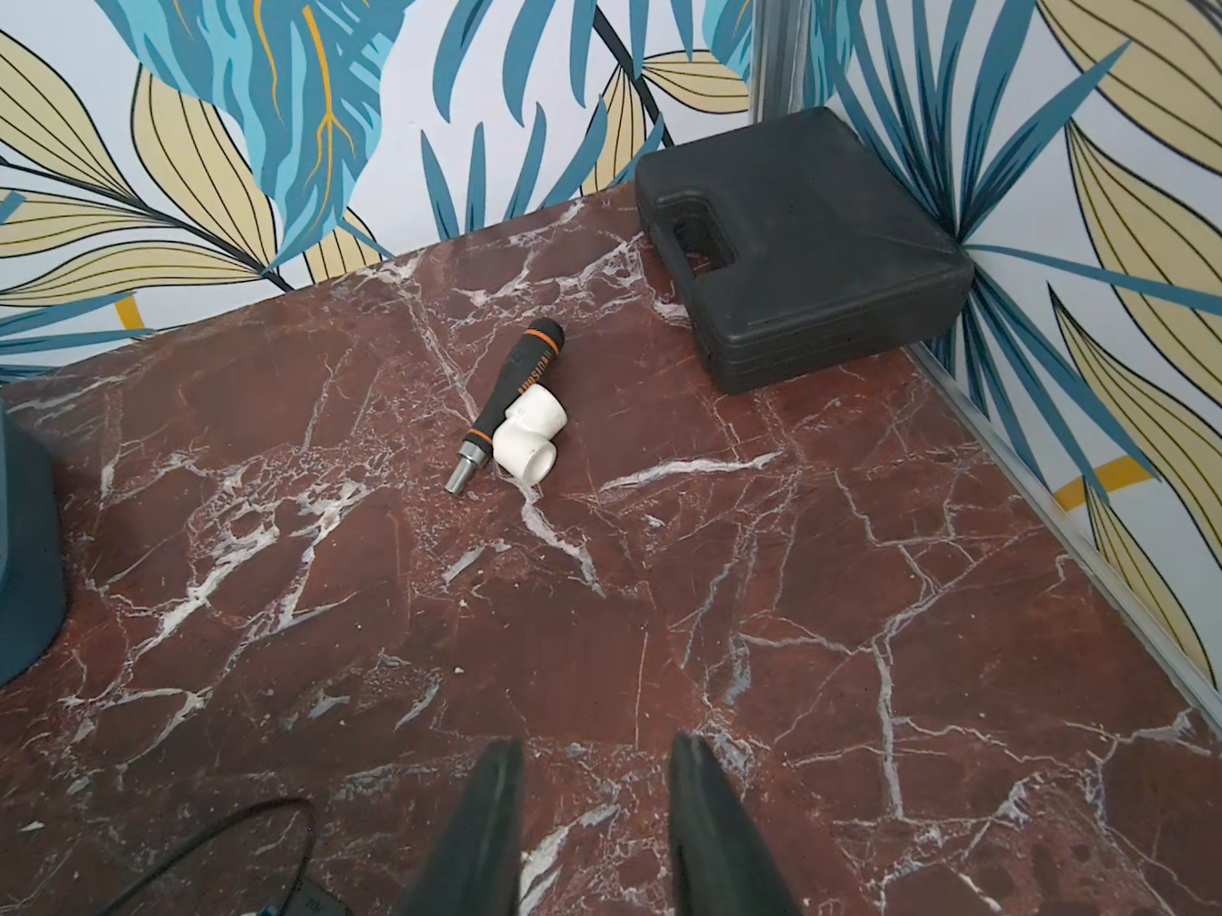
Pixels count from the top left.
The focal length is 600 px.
**Question:** In the real world, how wide is the black case at (x=818, y=272)? Roughly is fine. Reply in plain English.
**Answer:** 7 inches

**Question:** What's the z-distance of the white elbow fitting at (x=521, y=440) from the camera? Roughly is fine. Reply in plain English.
**Answer:** Its depth is about 17 inches.

**Question:** So how far away from us is the black case at (x=818, y=272) in this picture? Roughly is fine. Reply in plain English.
**Answer:** Close to 17 inches.

